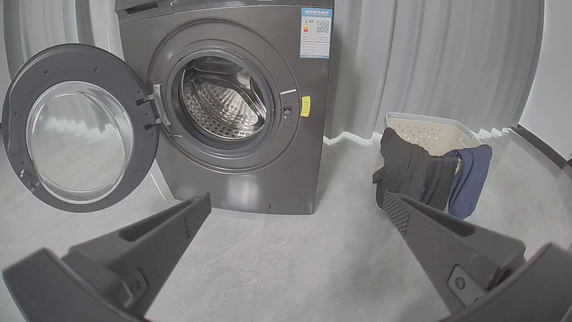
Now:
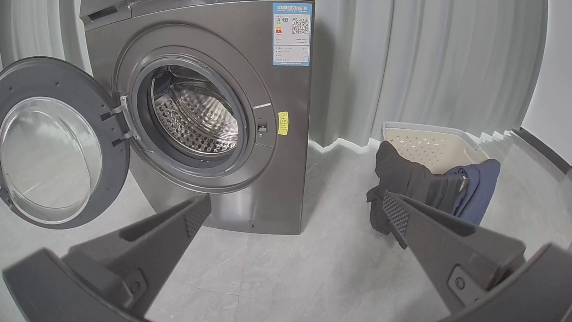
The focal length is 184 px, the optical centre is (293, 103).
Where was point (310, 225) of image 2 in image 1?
[321, 207]
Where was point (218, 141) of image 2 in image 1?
[235, 130]
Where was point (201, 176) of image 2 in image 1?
[225, 157]
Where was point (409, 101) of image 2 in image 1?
[409, 97]
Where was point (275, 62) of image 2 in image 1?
[302, 55]
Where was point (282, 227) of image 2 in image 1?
[297, 207]
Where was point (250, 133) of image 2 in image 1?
[276, 116]
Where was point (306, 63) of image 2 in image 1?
[327, 56]
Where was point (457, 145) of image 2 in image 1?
[454, 134]
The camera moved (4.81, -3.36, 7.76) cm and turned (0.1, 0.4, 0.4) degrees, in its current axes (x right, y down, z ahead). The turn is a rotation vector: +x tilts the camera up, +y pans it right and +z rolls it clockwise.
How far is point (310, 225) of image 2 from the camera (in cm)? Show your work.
Same point in image 1: (321, 207)
Lens distortion: too large to triangulate
Estimated depth ≈ 62.6 cm
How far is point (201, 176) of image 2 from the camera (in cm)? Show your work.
Same point in image 1: (225, 157)
Lens distortion: too large to triangulate
Estimated depth ≈ 46.1 cm
